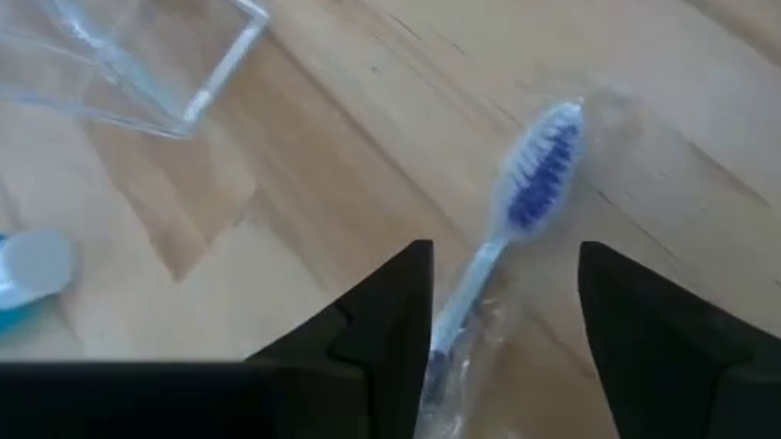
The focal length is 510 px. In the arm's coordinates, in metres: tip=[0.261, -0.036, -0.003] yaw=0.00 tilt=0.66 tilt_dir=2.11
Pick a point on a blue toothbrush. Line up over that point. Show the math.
Blue toothbrush: pixel (533, 182)
Going straight down, the gripper lands at: (521, 263)
Gap right in the picture ≈ 0.004 m
Gap up in the picture ≈ 0.018 m
Picture right, in the arm's axes = (cos(yaw), sin(yaw)) = (cos(0.00), sin(0.00)) = (1.000, 0.000)
Picture up, in the arm's axes = (-sin(yaw), cos(yaw)) = (0.000, 1.000)
Move = gap right × picture right + gap up × picture up = 0.004 × (1.000, 0.000) + 0.018 × (0.000, 1.000) = (0.004, 0.018) m
New position = tip + move = (0.261, -0.036) + (0.004, 0.018) = (0.265, -0.018) m
Length of the move = √(0.004² + 0.018²) = 0.018 m
Lined up already (within 0.02 m)? 0.018 < 0.02, so yes
